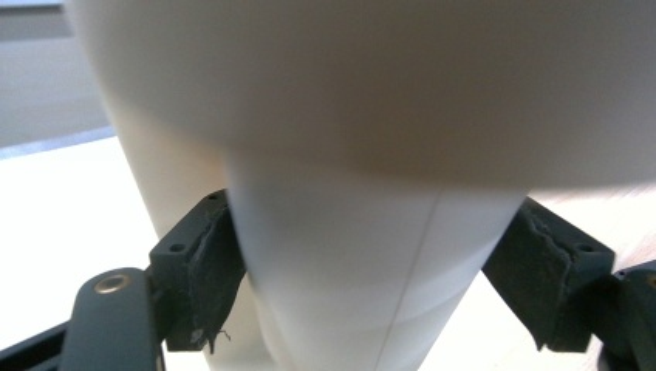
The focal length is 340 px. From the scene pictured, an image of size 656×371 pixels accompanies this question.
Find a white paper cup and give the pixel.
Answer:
(364, 271)

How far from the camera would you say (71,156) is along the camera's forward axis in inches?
14.39

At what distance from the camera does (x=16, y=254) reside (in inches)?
9.88

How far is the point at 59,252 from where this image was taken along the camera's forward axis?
25.3cm

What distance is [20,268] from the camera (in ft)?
0.789
